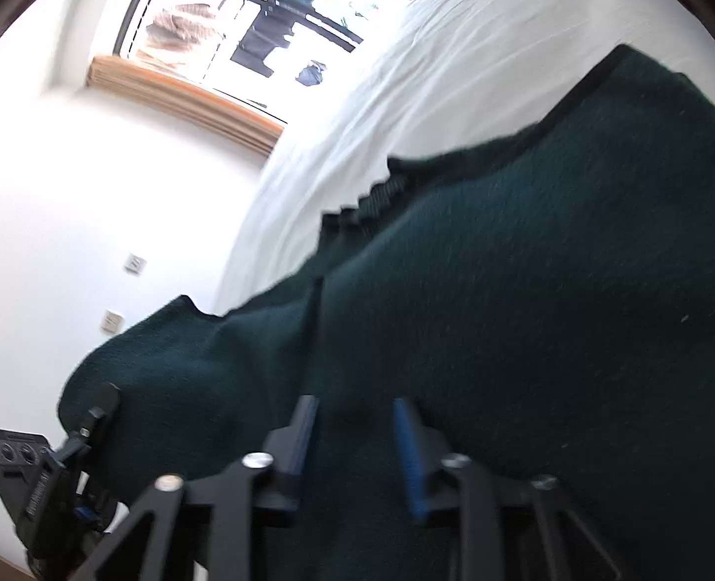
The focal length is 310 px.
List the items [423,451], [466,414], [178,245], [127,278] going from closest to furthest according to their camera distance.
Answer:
[423,451], [466,414], [127,278], [178,245]

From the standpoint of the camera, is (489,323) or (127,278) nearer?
(489,323)

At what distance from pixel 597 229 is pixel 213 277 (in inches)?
70.13

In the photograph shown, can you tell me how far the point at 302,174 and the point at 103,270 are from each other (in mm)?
1362

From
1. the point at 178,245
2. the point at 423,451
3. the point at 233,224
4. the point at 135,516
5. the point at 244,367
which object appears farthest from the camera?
the point at 233,224

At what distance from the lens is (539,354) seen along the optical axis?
9.2 centimetres

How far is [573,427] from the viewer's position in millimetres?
75

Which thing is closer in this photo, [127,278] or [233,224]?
[127,278]

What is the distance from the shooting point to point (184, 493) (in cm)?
5.8

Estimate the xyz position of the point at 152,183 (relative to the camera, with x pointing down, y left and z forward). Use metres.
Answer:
(-0.736, 1.313, 1.567)

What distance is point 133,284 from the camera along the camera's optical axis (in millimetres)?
1258

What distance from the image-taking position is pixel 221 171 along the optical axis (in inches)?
79.65

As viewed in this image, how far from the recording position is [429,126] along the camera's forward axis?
0.749 feet

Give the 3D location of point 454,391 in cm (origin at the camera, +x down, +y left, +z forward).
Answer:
(3.8, -3.7, 10.7)

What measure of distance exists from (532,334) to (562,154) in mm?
95

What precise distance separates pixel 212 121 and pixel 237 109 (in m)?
0.240

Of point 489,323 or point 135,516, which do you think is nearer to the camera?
point 135,516

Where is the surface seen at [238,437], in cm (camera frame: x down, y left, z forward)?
(8.1, 6.7, 14.7)

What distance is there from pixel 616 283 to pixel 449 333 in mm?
69

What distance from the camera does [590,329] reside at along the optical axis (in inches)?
3.17

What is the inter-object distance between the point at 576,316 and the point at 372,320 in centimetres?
8.8

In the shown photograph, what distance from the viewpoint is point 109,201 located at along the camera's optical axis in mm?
1307

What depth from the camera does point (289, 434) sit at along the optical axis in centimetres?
9.0
